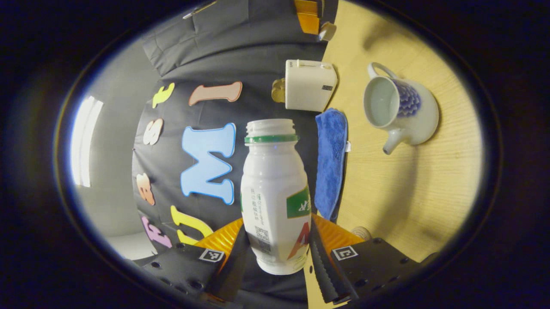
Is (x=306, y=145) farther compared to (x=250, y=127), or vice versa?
(x=306, y=145)

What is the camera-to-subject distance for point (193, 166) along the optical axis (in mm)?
561

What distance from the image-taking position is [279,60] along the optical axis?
60.1 cm

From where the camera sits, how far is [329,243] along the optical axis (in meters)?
0.075

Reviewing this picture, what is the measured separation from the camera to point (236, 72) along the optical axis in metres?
0.627

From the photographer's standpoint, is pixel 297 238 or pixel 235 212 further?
pixel 235 212

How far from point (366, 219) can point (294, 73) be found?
470 millimetres

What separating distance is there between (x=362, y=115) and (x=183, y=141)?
0.742 m

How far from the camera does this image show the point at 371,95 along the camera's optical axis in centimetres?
13.2

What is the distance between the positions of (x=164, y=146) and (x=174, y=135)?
105mm

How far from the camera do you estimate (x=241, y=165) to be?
21.51 inches

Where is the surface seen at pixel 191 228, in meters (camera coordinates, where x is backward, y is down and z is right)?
(-0.558, 0.448, -0.466)

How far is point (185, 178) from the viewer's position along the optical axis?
56.4 centimetres

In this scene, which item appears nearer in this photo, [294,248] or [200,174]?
[294,248]

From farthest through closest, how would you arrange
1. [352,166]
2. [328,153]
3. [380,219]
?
[328,153] > [352,166] > [380,219]

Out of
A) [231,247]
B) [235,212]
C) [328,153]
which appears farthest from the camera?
[235,212]

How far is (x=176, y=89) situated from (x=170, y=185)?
0.717 m

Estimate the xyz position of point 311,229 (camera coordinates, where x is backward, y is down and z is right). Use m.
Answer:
(-0.104, 0.073, 0.031)

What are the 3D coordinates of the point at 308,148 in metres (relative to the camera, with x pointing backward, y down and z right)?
(-0.551, -0.042, 0.133)

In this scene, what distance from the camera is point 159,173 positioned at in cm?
59.3

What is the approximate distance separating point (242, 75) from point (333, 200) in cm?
79.0

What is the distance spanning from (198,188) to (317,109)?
660 millimetres

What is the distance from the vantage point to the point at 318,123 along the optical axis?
52.9 cm
